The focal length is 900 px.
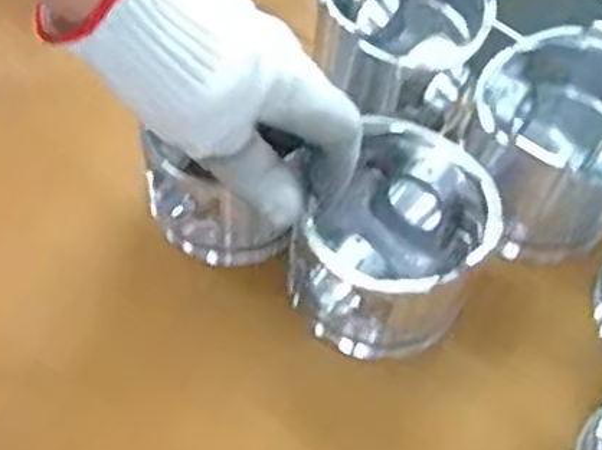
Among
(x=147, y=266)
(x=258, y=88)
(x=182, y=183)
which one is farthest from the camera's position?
(x=147, y=266)

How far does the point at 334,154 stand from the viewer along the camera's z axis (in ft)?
1.300

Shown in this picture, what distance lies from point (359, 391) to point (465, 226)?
0.094m

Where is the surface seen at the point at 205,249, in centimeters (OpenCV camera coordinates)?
(-5.0, 1.3, 46.7)

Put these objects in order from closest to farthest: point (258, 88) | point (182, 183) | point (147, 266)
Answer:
point (258, 88)
point (182, 183)
point (147, 266)

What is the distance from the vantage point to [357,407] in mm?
437

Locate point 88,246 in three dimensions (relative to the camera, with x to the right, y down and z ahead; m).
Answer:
(-0.115, 0.012, 0.479)

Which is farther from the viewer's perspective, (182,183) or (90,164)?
(90,164)

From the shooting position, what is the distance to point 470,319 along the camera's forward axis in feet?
1.508

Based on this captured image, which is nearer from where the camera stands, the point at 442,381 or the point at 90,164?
the point at 442,381

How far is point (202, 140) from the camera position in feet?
1.140

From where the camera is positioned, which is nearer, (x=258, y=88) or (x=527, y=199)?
(x=258, y=88)

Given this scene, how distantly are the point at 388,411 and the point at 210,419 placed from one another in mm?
84

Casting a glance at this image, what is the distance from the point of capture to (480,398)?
44.4 centimetres

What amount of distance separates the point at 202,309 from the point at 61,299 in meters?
0.075

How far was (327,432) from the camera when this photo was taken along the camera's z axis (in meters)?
0.432

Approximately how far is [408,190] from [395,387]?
0.313 ft

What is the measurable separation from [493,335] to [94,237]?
0.213m

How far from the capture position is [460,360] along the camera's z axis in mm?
451

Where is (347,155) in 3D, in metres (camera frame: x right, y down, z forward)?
(0.020, -0.031, 0.400)

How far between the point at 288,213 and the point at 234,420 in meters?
0.110

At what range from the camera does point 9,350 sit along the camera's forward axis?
44.6cm

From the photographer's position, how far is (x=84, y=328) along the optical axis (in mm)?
456
